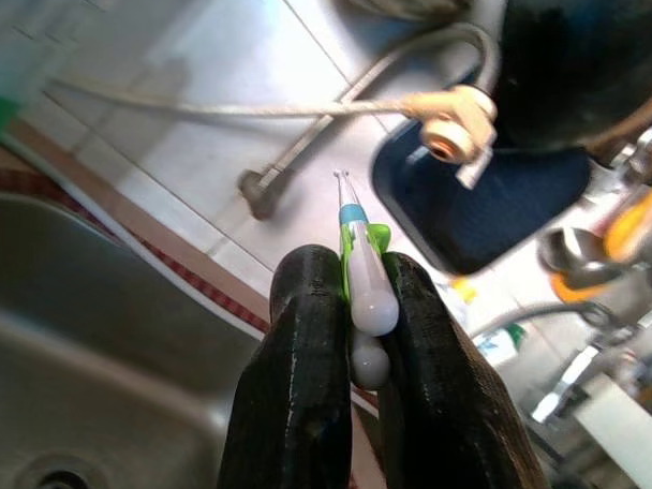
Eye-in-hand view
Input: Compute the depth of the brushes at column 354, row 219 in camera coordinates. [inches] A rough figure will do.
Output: Estimated at 4 inches.
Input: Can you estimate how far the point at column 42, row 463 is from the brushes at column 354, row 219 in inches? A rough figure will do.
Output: About 16 inches apart.
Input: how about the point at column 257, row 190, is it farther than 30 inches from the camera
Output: No.
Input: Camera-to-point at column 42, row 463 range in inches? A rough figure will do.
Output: About 15 inches.
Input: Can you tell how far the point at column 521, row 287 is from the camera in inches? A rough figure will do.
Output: The point at column 521, row 287 sits about 29 inches away.
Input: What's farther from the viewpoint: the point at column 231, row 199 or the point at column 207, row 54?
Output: That's the point at column 231, row 199.
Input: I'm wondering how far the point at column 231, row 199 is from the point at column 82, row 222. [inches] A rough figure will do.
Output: Approximately 7 inches.
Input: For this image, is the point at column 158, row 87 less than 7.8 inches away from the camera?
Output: No.
